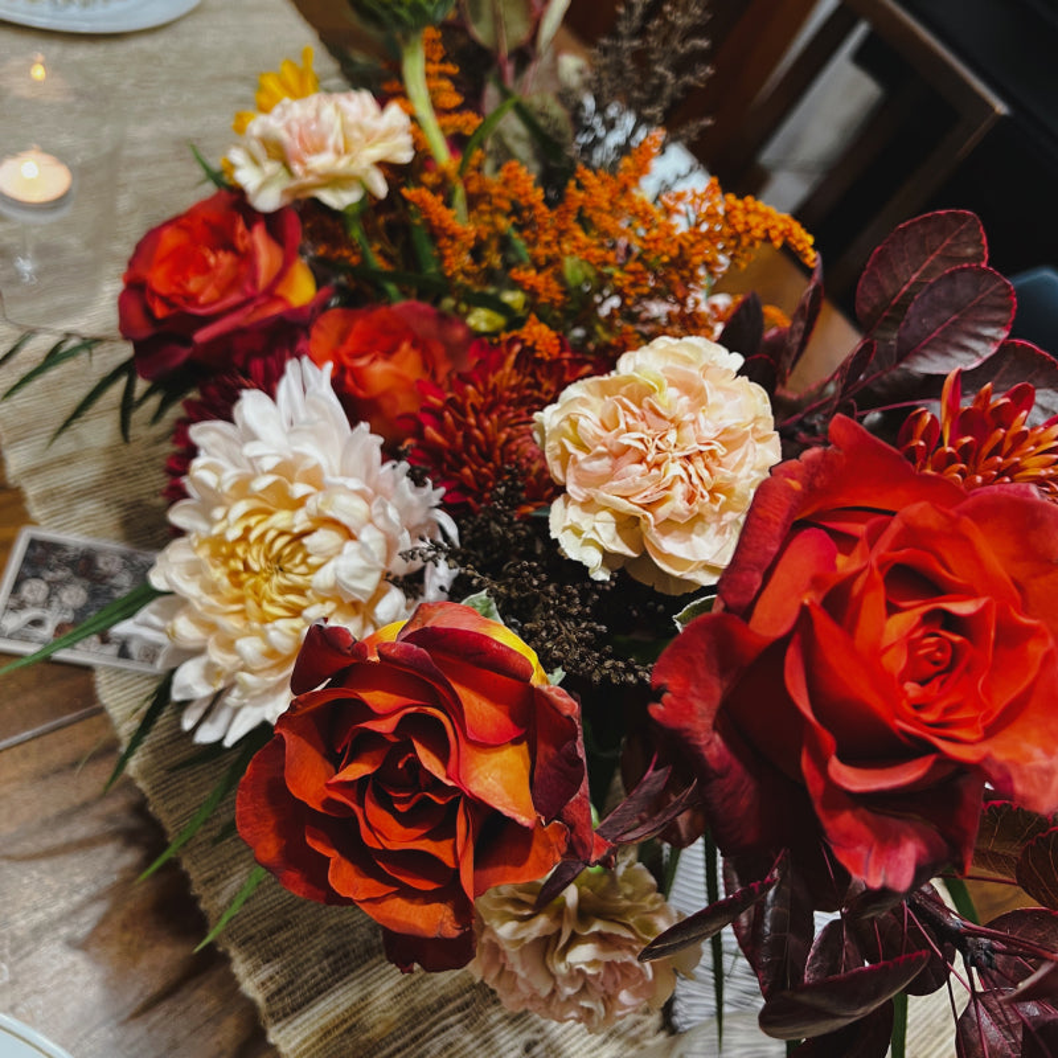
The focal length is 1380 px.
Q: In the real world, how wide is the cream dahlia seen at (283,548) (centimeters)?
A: About 9.8 cm.
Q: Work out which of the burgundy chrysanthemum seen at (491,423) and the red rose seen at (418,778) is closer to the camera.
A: The red rose is closest.
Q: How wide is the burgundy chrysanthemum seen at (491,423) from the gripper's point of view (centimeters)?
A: 5.7 cm
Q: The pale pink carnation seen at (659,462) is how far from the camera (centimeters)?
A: It's about 36.6 cm away.
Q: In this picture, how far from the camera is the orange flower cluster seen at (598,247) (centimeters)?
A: Roughly 45.0 cm.
